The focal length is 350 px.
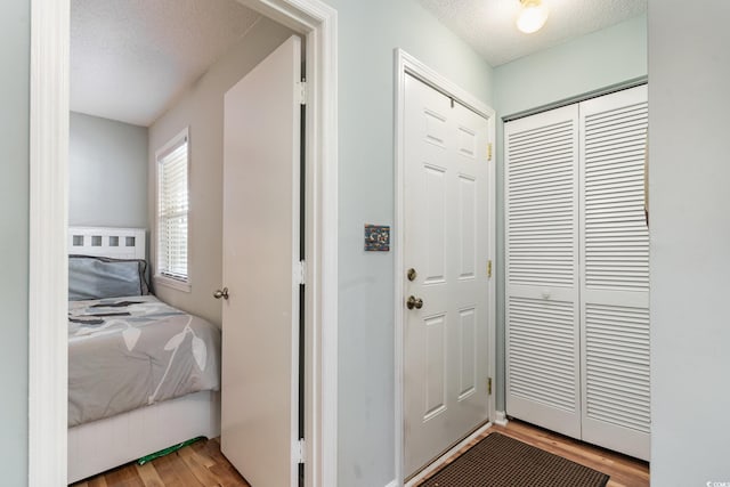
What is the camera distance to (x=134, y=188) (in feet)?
13.2

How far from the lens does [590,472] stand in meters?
1.88

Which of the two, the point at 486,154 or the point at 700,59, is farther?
the point at 486,154

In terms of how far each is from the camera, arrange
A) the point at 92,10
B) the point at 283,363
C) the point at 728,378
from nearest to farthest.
the point at 728,378 → the point at 283,363 → the point at 92,10

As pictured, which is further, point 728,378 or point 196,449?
point 196,449

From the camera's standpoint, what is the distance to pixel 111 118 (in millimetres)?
3801

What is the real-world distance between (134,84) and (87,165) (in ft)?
4.43

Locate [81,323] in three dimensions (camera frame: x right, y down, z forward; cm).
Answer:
(-180, 51, 225)

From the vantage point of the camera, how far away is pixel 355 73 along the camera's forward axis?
1.56 meters

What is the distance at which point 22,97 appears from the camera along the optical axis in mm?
811

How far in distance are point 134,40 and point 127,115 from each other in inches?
67.2

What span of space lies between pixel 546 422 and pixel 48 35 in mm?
2924

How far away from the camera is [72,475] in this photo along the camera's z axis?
5.98 ft

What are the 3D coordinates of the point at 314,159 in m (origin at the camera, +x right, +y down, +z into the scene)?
(-0.21, -0.34, 1.44)

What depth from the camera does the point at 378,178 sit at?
1.66 m

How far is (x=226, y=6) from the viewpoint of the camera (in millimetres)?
1973

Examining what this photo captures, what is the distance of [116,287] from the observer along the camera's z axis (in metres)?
3.47

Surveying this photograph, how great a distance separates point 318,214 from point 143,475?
179 centimetres

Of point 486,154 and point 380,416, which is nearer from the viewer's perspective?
point 380,416

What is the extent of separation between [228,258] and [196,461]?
1.20m

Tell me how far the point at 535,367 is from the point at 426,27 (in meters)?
2.19

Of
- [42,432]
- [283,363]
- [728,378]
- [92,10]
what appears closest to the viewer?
[728,378]

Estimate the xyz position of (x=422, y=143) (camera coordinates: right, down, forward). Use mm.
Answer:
(311, -541, 1905)
